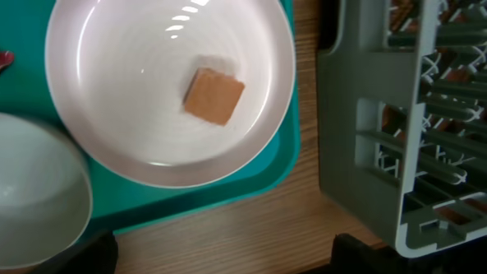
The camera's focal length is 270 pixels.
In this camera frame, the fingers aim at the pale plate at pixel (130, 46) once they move up.
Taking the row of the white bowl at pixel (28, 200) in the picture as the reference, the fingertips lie below it.
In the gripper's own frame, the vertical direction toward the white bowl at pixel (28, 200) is down.
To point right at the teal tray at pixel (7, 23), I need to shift 15.1 centimeters left and 7.0 centimeters up.
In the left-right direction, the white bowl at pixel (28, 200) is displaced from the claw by 16.8 centimeters left.
